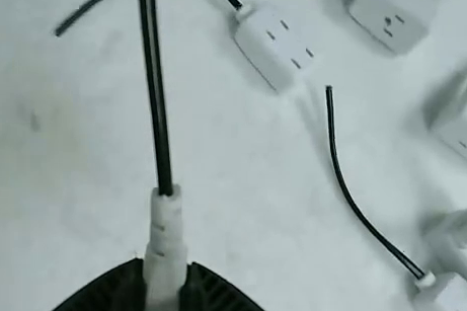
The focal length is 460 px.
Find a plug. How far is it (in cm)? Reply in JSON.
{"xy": [267, 40], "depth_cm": 27.0}
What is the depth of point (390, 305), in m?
0.271
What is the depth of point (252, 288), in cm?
26.1
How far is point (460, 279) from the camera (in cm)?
26.6
